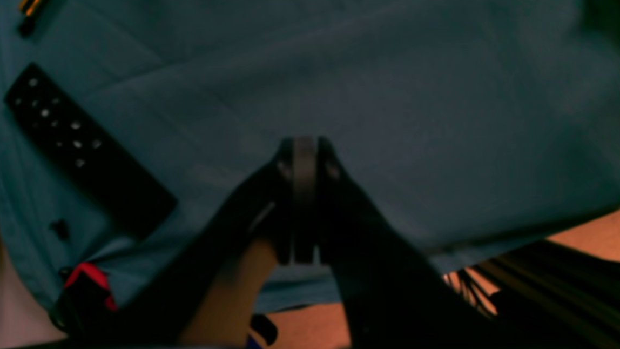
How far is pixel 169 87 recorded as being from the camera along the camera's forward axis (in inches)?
8.21

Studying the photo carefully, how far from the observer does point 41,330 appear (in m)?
0.235

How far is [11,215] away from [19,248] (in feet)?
0.083

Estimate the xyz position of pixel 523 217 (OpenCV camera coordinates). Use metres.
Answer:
(0.133, 0.027, 0.183)

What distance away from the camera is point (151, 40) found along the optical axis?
210mm

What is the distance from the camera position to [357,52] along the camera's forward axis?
0.193 m

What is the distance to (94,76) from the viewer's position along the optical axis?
0.215 m

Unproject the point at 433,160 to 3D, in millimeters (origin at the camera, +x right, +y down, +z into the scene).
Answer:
(79, -9, 189)

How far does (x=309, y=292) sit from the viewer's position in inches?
7.75

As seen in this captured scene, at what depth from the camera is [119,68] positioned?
21.3 centimetres

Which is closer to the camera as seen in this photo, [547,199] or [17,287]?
[547,199]

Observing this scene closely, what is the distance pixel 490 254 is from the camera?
0.610 feet

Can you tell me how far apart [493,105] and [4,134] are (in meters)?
0.354

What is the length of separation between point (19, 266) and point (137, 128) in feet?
0.437

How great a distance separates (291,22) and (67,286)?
0.827 ft

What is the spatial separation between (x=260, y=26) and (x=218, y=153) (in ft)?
0.296

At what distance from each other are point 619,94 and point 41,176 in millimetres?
397

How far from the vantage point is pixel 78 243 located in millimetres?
220

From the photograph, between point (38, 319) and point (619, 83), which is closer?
point (619, 83)

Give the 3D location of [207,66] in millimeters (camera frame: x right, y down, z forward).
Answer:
(-71, -75, 205)
